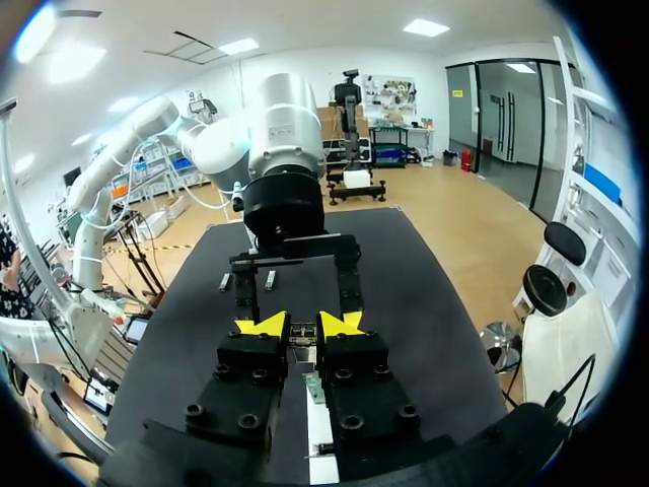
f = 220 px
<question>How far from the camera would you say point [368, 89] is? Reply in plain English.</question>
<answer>Looks like 3.01 meters.</answer>
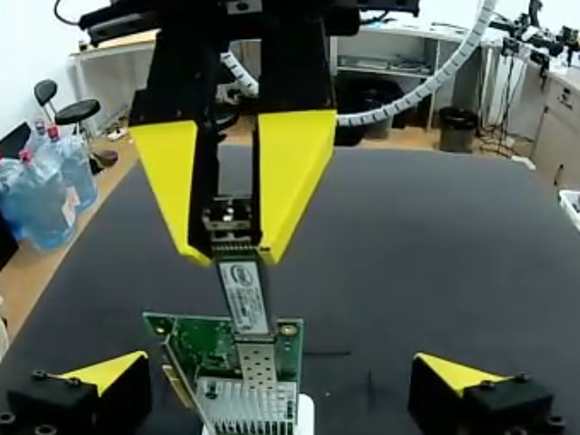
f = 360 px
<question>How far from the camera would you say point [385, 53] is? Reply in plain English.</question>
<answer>Looks like 2.43 meters.</answer>
